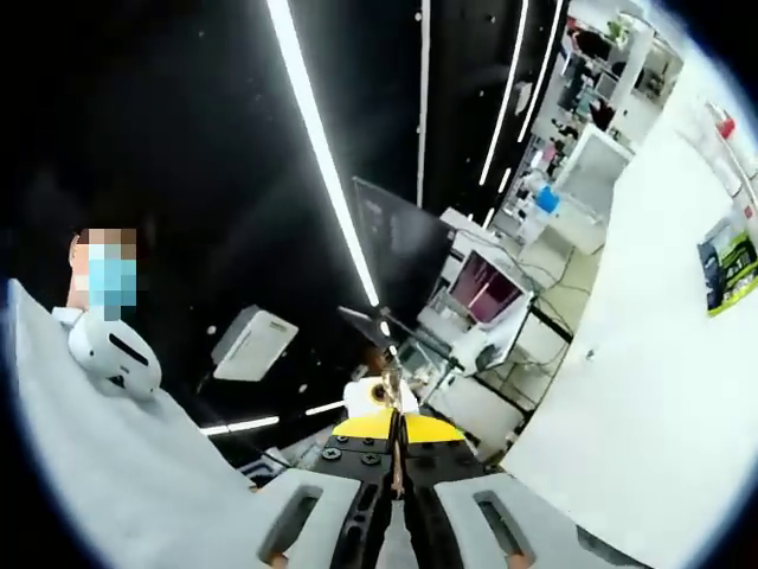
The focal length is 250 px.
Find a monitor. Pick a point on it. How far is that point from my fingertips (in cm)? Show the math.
Where the fingertips would meet: pixel (415, 399), depth ≈ 12.8 cm
Monitor: pixel (482, 289), depth ≈ 85.6 cm
Forward = object depth - fingertip depth = 85.6 - 12.8 = 72.8 cm
Right of the fingertips ≈ 30.1 cm
Down from the fingertips ≈ -8.1 cm
Straight-line distance = √(forward² + right² + down²) = √(72.8² + 30.1² + (-8.1)²) = 79.2 cm
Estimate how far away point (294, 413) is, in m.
4.324
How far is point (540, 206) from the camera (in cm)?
253.8
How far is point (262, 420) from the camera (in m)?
3.442
